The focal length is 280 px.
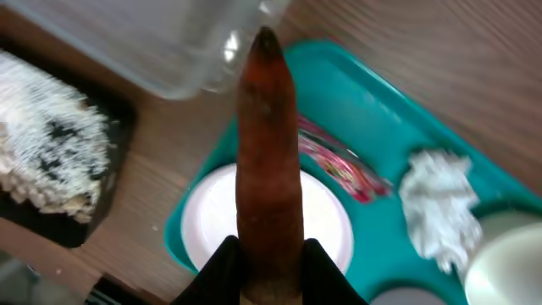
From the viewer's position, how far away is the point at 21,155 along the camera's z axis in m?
0.320

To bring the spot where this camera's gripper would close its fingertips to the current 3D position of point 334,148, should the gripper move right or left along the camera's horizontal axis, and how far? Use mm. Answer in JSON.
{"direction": "right", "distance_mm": 60}

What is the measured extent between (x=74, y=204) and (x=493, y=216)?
0.465m

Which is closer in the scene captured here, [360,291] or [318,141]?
[318,141]

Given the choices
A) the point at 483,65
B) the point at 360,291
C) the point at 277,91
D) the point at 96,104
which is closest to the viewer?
the point at 277,91

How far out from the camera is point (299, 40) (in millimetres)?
252

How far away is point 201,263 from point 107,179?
0.147m

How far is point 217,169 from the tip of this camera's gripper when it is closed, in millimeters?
207

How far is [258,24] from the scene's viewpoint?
24.9cm

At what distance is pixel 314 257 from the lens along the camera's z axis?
7.7 cm

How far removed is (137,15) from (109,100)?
0.306ft

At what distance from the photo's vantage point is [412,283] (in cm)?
31.7

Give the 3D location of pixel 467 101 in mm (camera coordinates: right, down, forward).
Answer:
(180, -48, 251)

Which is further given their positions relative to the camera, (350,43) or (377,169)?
(377,169)

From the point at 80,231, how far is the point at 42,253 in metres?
0.105

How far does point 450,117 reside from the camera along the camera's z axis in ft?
0.845

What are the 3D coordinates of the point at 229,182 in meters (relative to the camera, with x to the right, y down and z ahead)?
(-0.045, 0.031, 0.295)

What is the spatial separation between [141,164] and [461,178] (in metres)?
0.328

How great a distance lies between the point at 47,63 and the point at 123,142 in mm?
112

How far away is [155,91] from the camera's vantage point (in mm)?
179

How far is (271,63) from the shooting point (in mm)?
74

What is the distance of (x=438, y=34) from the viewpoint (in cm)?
23.7

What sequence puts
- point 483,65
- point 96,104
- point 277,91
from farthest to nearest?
point 96,104 → point 483,65 → point 277,91

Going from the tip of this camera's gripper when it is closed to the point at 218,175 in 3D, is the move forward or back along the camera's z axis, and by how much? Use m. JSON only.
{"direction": "forward", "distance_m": 0.193}

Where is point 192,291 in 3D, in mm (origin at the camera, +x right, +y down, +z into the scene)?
(-17, 30, 59)

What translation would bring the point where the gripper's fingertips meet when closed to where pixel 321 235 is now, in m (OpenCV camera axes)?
(0.056, 0.056, 0.209)

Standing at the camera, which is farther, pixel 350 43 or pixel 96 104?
pixel 96 104
